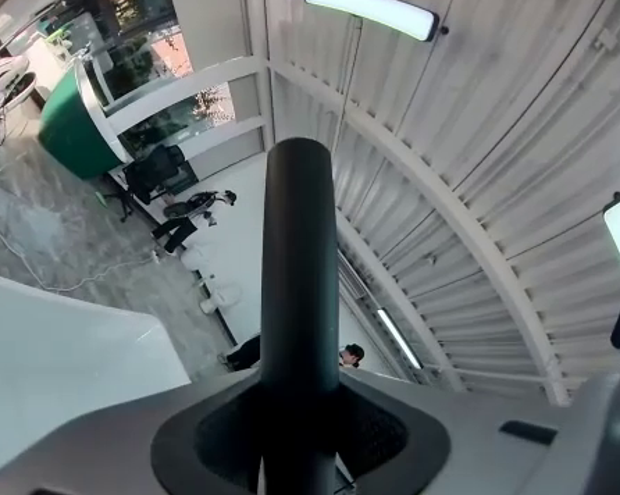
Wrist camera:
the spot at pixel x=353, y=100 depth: 1.96 meters
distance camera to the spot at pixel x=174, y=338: 1.98 meters
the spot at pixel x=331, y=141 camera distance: 2.64 meters
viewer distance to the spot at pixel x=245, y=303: 4.12 meters
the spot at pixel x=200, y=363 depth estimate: 2.18 meters
